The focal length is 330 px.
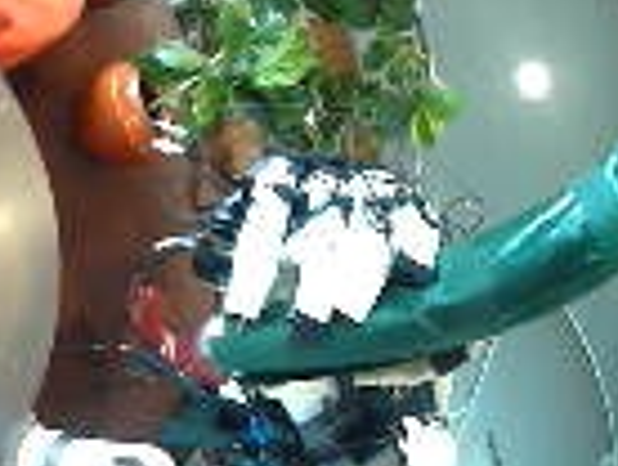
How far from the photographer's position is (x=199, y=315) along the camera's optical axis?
11.118 ft

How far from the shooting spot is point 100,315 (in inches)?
65.35

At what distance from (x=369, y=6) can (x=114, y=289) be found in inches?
80.94

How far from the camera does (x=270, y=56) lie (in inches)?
37.31

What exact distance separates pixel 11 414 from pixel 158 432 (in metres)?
2.301

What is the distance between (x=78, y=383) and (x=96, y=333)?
0.315 meters

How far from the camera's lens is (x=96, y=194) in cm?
179.5

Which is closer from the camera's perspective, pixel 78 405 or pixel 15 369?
pixel 15 369

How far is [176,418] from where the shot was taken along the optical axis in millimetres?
2340

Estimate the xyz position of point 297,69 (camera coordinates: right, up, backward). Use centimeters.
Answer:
(0.2, 43.2, -91.0)

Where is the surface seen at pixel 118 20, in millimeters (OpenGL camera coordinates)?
(-1611, 2193, -2634)

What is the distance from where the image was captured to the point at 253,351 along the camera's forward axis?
165mm

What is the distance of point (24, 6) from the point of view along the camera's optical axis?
0.838 m

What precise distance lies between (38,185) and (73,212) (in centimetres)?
131.9

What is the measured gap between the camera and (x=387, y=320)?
0.136 metres

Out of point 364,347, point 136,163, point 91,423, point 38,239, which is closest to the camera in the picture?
point 364,347

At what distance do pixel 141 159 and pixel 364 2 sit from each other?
1.431m

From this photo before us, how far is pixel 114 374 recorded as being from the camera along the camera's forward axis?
171.5cm

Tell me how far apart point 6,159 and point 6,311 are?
0.889 feet

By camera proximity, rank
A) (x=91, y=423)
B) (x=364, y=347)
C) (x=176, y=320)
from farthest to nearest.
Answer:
(x=176, y=320), (x=91, y=423), (x=364, y=347)

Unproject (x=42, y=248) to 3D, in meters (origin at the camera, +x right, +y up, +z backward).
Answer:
(-0.450, -0.034, -0.458)

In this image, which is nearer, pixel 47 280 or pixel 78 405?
pixel 47 280

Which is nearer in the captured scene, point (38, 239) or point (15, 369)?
point (15, 369)
